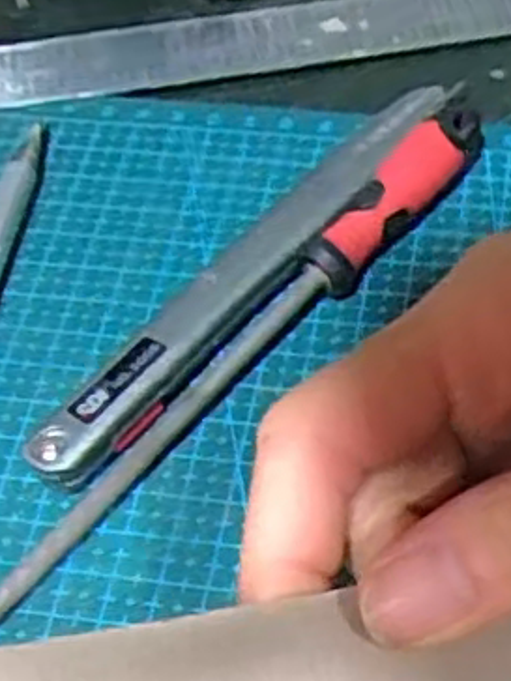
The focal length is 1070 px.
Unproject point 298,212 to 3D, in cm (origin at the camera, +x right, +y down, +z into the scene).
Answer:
(1.1, -3.1, 26.8)

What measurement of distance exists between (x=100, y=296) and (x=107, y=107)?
0.224 feet

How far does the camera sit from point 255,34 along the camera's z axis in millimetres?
321

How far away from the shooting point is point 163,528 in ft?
0.743

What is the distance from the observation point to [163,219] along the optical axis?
0.283m

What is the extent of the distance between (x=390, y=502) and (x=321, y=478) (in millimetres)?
16

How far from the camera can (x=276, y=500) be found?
165 millimetres

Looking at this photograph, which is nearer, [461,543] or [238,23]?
[461,543]

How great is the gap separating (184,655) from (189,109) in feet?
0.623

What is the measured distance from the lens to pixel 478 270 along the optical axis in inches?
6.97

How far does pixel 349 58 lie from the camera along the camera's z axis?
1.032 feet

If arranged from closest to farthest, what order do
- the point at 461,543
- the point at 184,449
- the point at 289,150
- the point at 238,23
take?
1. the point at 461,543
2. the point at 184,449
3. the point at 289,150
4. the point at 238,23

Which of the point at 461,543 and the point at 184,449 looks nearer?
the point at 461,543

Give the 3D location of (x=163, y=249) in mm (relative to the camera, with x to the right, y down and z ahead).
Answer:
(-22, -22, 276)

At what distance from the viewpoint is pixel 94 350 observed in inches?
10.21

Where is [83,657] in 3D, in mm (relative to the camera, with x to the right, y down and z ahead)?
(-23, 43, 145)

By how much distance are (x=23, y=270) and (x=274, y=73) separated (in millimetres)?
93

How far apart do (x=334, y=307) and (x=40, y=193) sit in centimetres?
8.8

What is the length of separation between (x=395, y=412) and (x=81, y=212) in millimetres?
146

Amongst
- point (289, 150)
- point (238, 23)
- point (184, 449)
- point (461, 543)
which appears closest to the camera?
point (461, 543)

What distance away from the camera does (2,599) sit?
0.217 metres

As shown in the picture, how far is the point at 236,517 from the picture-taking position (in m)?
0.226

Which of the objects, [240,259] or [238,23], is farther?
[238,23]
